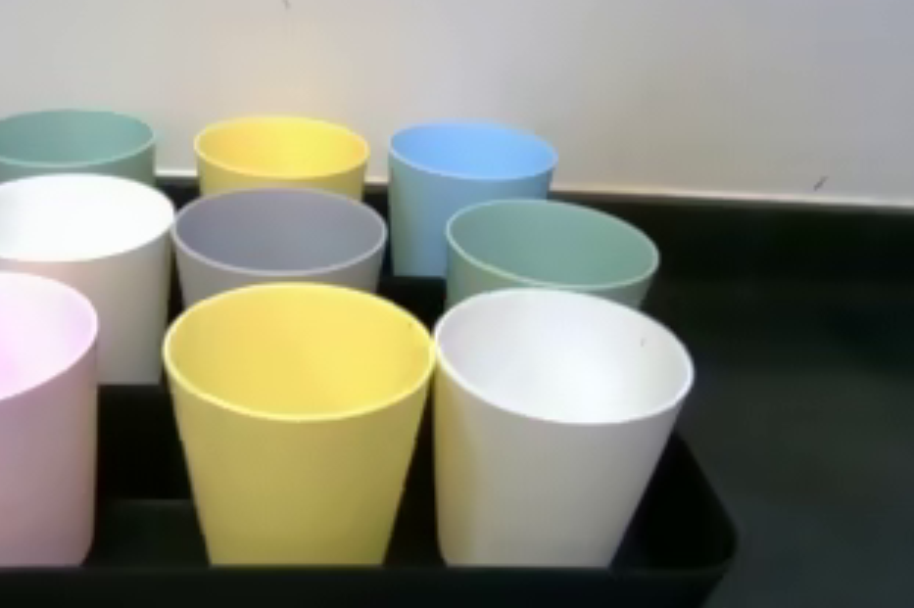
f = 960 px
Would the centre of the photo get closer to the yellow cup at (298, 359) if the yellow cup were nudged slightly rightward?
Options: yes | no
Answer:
yes
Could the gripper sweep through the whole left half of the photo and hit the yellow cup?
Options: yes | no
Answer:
yes
